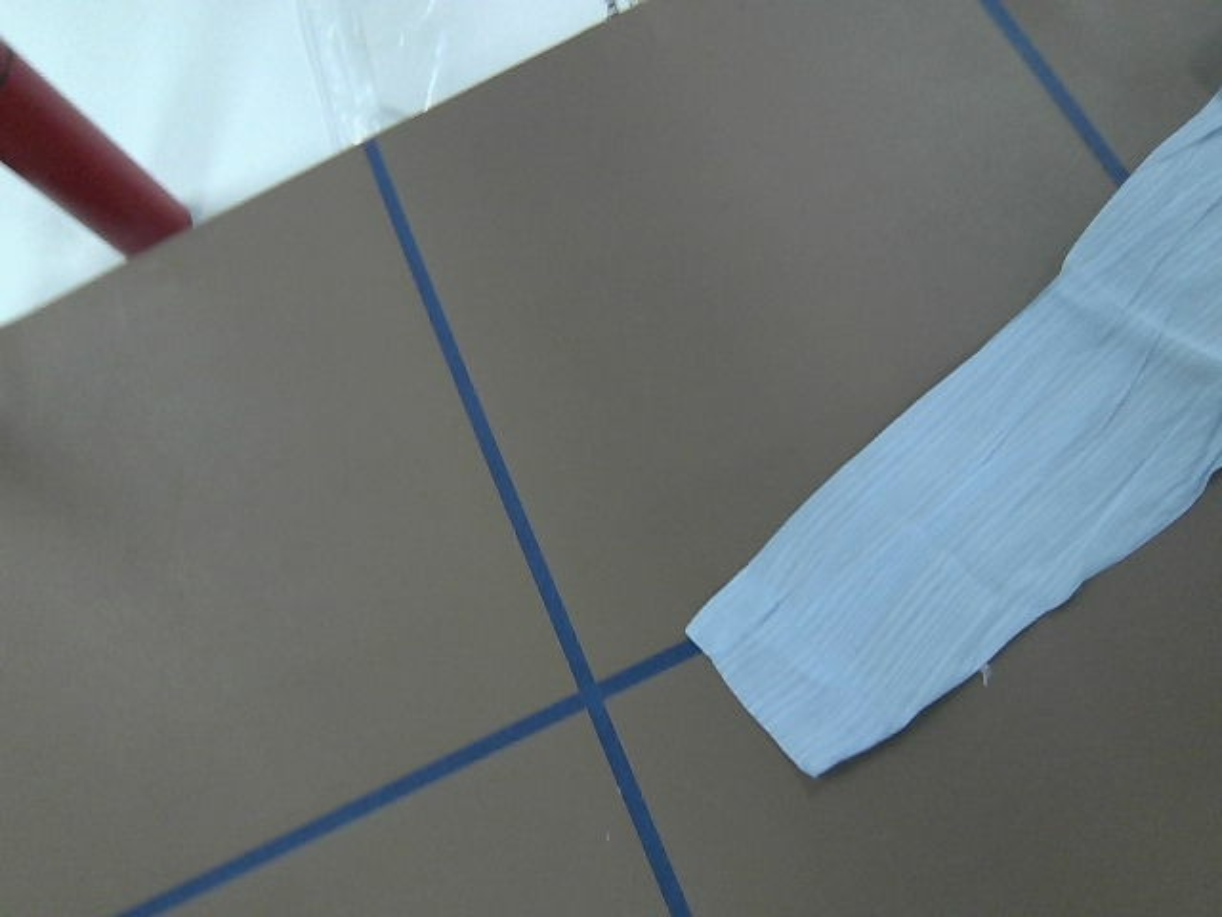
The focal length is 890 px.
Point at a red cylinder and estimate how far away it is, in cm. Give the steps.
Location: (52, 144)
Opposite edges: (42, 192), (98, 130)
Size in pixels = sqrt((98 - 42)**2 + (192 - 130)**2) = 84 px
True size ~ 6.0 cm
Depth = focal length * true size / size in pixels = 890 * 6.0 / 84 = 63.6 cm
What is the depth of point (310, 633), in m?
0.522
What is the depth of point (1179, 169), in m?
0.511
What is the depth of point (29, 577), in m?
0.565
